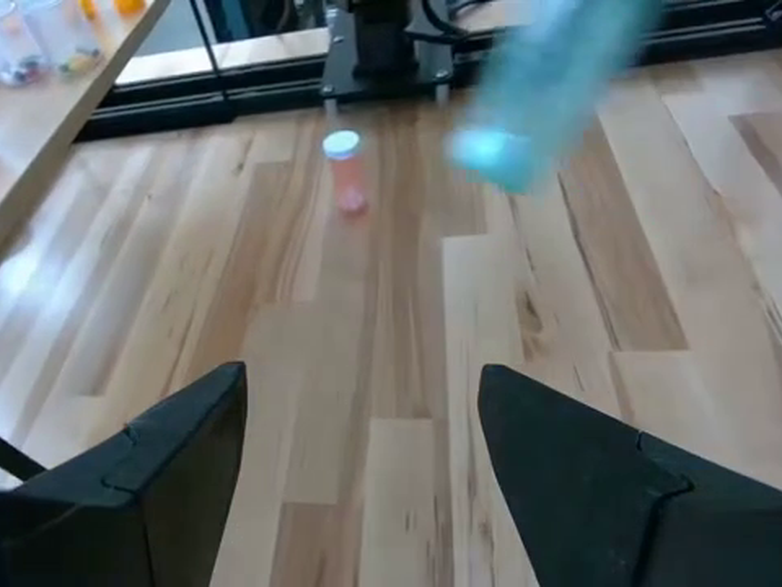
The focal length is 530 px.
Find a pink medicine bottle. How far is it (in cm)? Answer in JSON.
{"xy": [342, 141], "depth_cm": 37.5}
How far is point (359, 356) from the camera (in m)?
0.33
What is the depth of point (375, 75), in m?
0.50
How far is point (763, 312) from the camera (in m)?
0.29
